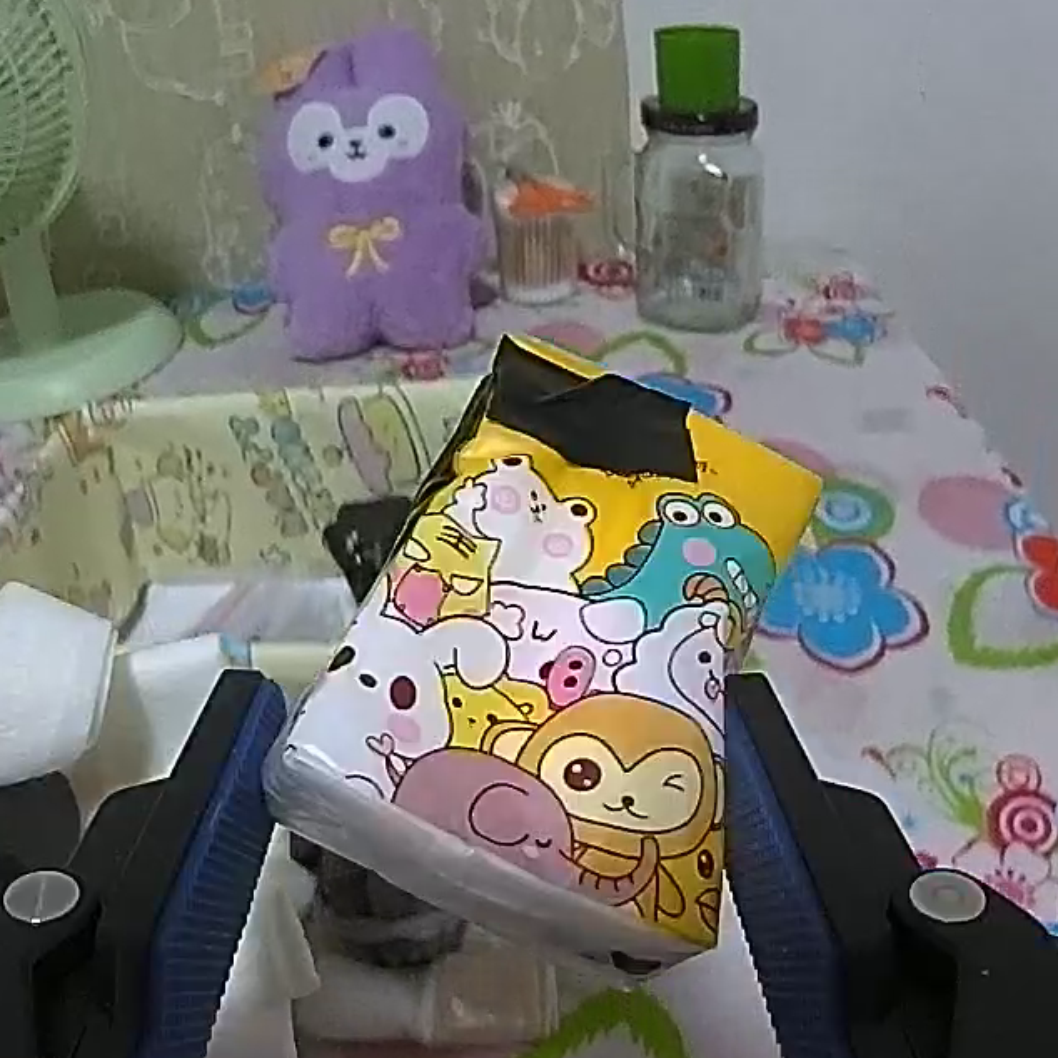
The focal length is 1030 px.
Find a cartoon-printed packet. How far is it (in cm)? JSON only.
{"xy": [504, 736], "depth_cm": 10.3}
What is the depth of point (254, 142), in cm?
71.4
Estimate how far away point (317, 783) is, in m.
0.099
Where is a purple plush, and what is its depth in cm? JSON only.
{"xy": [376, 239], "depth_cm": 61.4}
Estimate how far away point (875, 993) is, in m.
0.066
